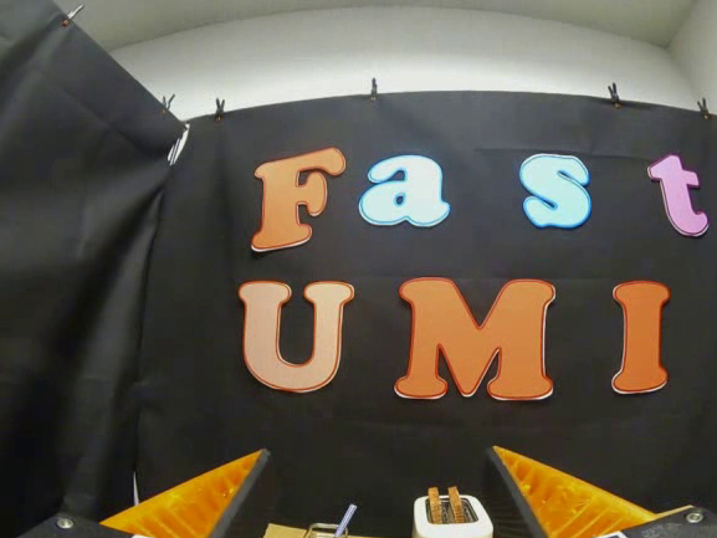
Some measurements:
- How far is the point at [615, 493] from where the picture was taken? Give it in cm. Format: JSON
- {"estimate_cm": 63.3}
- Need the farther of the point at [272, 75] and the point at [357, 388] from the camera. Format: JSON
- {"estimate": "point at [272, 75]"}
- the depth at the point at [105, 29]? Give it in cm. Format: JSON
- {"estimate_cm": 187.1}
- distance camera the point at [618, 272]
Give it in cm. Format: JSON
- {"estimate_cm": 81.5}
